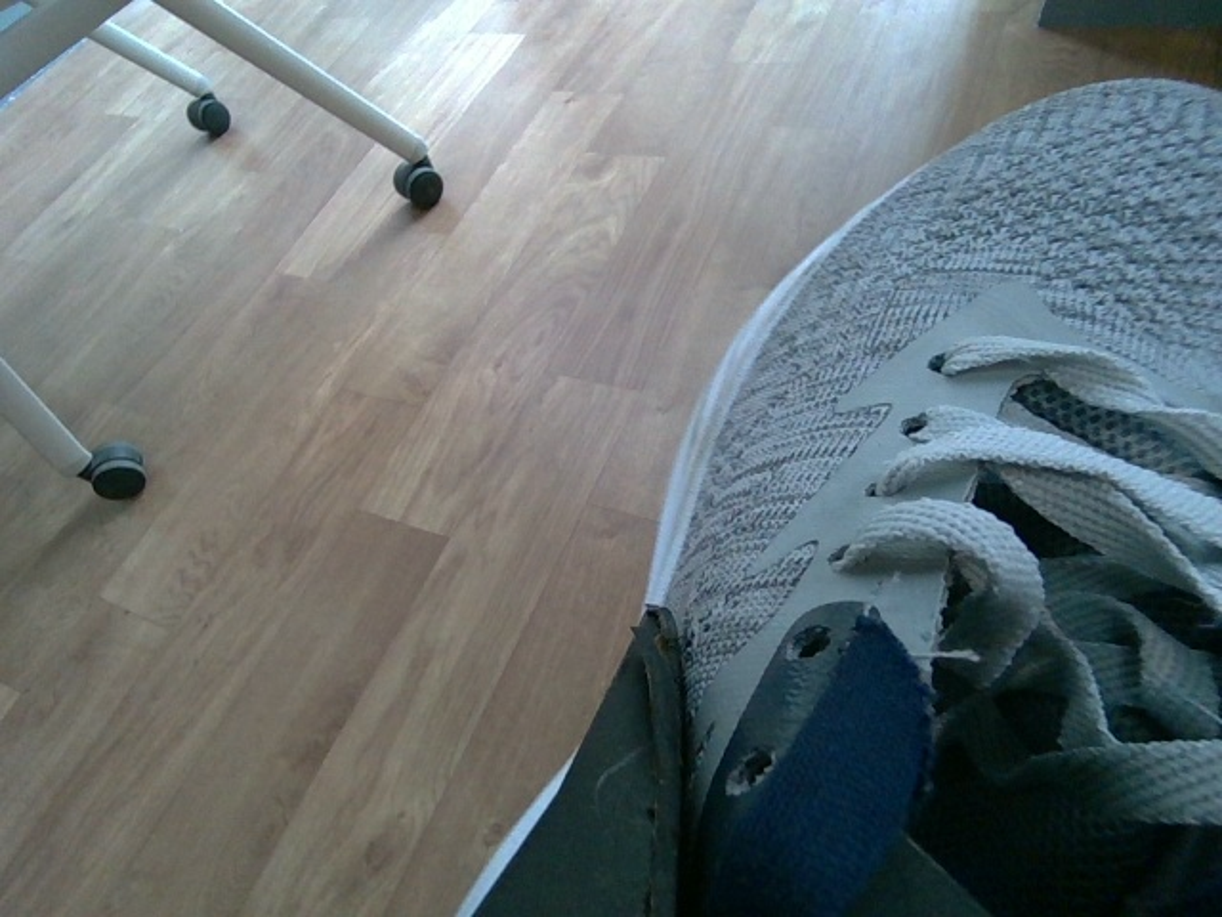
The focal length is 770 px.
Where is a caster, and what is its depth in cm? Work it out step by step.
Pixel: (117, 476)
Opposite edges: (113, 444), (113, 499)
Apparent size = 499 - 444 = 55 px
Physical size ~ 5.8 cm
Depth = focal length * physical size / apparent size = 770 * 5.8 / 55 = 81.2 cm
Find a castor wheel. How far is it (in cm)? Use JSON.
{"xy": [417, 182], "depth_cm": 92.5}
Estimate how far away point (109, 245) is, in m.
1.091
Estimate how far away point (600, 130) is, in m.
0.959
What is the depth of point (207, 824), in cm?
59.8
